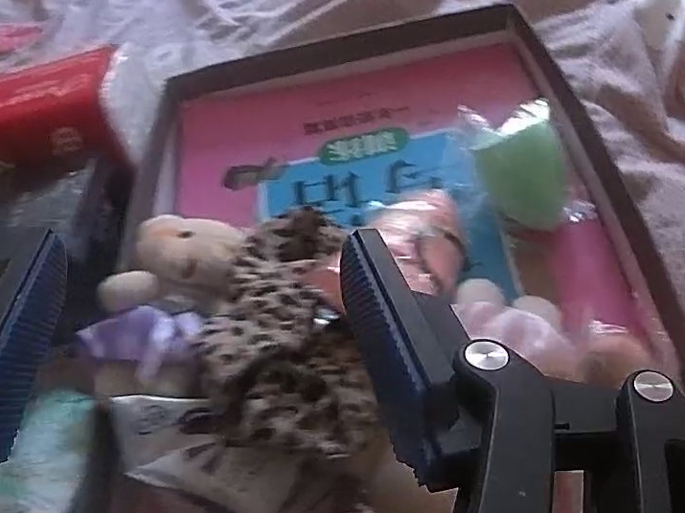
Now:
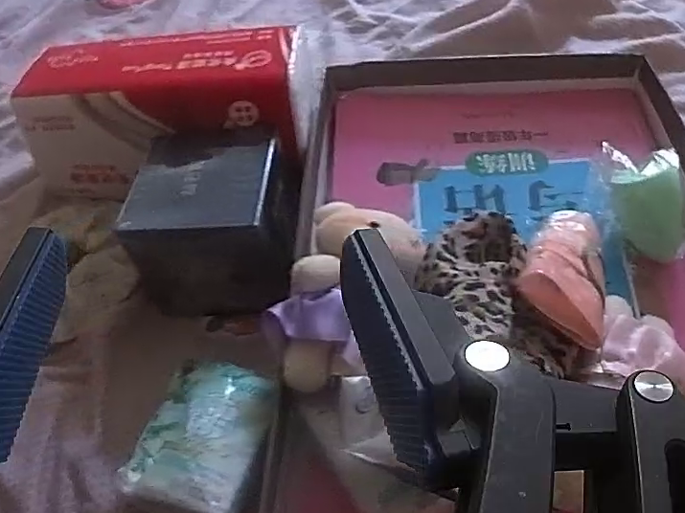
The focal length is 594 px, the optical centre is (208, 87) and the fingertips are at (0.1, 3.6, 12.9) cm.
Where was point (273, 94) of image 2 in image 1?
[91, 115]
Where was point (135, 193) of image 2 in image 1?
out of view
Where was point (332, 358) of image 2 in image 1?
[132, 377]
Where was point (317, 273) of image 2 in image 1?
[125, 291]
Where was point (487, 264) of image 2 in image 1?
[293, 264]
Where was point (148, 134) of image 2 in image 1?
out of view
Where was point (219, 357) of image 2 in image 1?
[57, 382]
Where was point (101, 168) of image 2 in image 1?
out of view
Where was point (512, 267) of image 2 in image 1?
[320, 264]
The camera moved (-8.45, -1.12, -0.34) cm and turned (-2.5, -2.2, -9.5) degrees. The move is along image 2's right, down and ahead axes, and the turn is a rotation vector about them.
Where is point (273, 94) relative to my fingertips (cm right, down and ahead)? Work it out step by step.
In image 1: (91, 115)
Lens distortion: small
Corrected for the turn = (91, 115) rotated by (2.5, 2.2, 9.5) degrees = (114, 71)
Shift in x = 114 - 273 = -159 px
Pixels from centre = 114 - 208 = -94 px
Depth = (focal length * move right - pixels from centre * move ahead) / shift = (594 * (-8.45) - (-94) * (-0.34)) / (-159) = (-5019.3 - 31.96) / (-159) = -5051.26 / (-159) = 31.8 cm
Right of the camera = (x - centre x) * depth / focal length = (273 - 208) * 31.8 / 594 = 3.5 cm
Down from the camera = (y - centre y) * depth / focal length = (94 - 87) * 31.8 / 594 = 0.4 cm
Offset = (right, down, depth) - fingertips = (3.5, 0.4, 31.8) - (0.1, 3.6, 12.9) = (3.4, -3.2, 18.9) cm
Between the fingers? no
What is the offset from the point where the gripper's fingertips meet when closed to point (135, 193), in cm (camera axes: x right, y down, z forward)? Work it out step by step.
In image 1: out of view, so can't triangulate
Depth by eye ≈ 29.8 cm
Right of the camera = (x - centre x) * depth / focal length = (135 - 208) * 29.8 / 594 = -3.7 cm
Down from the camera = (y - centre y) * depth / focal length = (193 - 87) * 29.8 / 594 = 5.3 cm
Offset = (right, down, depth) - fingertips = (-3.7, 5.3, 29.8) - (0.1, 3.6, 12.9) = (-3.8, 1.7, 16.9) cm
Between the fingers? no
